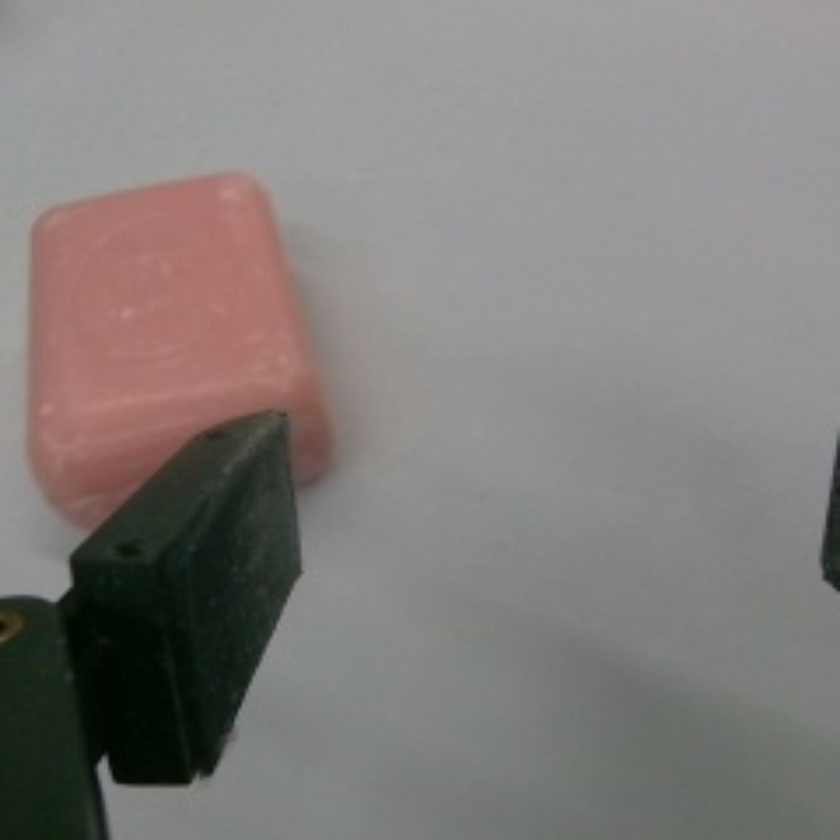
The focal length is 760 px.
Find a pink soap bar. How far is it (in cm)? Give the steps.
Pixel: (169, 330)
Edges: (29, 377), (303, 318)
Span in pixels = √((303 - 29)² + (377 - 318)²) = 280 px
Physical span ≈ 5.0 cm
Depth = focal length × physical span / span in pixels = 760 × 5.0 / 280 = 13.6 cm
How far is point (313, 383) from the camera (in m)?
0.142
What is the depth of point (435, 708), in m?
0.129
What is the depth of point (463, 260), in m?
0.196
